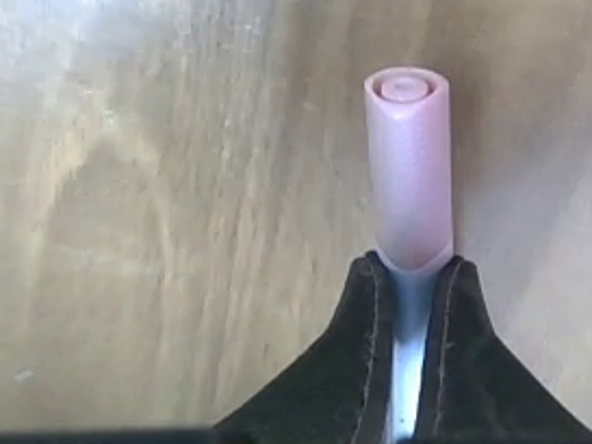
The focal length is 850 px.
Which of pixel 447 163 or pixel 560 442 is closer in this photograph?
pixel 560 442

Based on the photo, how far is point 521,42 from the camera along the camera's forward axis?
139 millimetres

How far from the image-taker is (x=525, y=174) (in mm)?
155

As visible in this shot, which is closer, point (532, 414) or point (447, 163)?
point (532, 414)

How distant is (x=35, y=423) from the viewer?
0.231 metres

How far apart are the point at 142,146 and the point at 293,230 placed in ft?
0.110

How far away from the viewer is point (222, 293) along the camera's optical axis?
19.0 centimetres

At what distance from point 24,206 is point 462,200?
0.292ft

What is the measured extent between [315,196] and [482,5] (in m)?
0.052

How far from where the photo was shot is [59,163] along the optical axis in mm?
176

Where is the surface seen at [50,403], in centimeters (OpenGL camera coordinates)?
(-5.8, -4.4, -22.5)

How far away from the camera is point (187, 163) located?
17.0 centimetres

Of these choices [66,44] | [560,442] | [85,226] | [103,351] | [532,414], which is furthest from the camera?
[103,351]

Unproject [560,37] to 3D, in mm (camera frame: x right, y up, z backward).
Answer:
(44, 31, -137)

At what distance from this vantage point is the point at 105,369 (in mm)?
213

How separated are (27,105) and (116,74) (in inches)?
0.78

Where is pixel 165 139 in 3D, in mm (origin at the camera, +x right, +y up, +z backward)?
(-24, 16, -168)

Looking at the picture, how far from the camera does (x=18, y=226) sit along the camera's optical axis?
18.9cm

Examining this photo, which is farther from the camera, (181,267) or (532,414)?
(181,267)

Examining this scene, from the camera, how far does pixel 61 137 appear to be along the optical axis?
172 mm

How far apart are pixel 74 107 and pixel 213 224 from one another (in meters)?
0.035

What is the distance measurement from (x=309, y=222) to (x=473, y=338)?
7.4cm

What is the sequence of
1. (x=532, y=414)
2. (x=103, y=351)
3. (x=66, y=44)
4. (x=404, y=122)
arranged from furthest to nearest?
(x=103, y=351)
(x=66, y=44)
(x=404, y=122)
(x=532, y=414)
